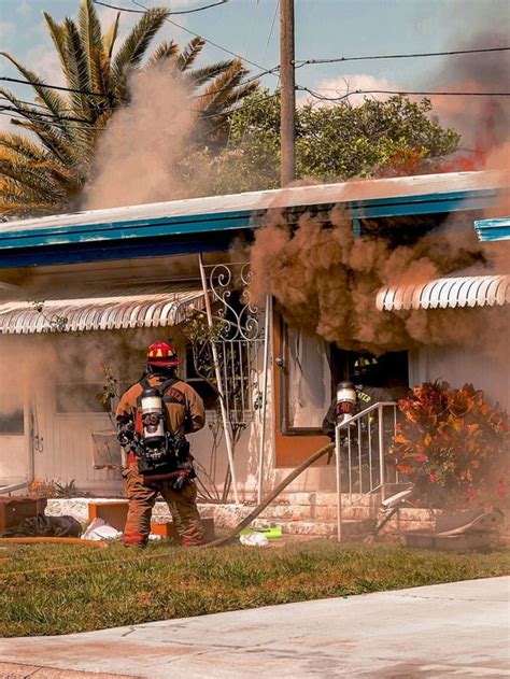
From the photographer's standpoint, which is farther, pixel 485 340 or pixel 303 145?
pixel 303 145

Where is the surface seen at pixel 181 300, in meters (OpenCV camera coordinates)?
(-0.81, -0.42, 15.46)

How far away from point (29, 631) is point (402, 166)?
833 inches

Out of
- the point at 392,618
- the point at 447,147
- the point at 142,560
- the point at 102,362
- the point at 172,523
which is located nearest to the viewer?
the point at 392,618

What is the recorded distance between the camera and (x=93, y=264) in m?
17.1

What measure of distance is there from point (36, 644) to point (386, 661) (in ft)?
7.07

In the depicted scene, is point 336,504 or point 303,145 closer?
point 336,504

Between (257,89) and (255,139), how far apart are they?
113cm

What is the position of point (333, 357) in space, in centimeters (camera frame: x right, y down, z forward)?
(85, 20, 1542)

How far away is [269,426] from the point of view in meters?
15.8

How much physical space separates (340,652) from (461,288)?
6.41 meters

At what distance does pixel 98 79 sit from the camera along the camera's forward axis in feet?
101

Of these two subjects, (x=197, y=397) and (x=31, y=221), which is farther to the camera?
(x=31, y=221)

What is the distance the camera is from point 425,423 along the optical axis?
13.1 metres

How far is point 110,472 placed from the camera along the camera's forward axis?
55.8ft

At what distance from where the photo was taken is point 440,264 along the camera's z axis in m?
14.1

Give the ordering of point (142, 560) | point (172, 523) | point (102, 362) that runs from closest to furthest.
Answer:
point (142, 560) < point (172, 523) < point (102, 362)

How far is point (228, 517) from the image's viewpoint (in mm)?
14984

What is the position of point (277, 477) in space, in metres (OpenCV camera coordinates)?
(0.24, 1.52, 15.61)

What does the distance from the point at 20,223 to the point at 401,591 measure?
975cm

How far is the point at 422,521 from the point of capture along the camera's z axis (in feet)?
43.6

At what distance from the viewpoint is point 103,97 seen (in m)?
30.9

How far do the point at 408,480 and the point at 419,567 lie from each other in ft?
9.35
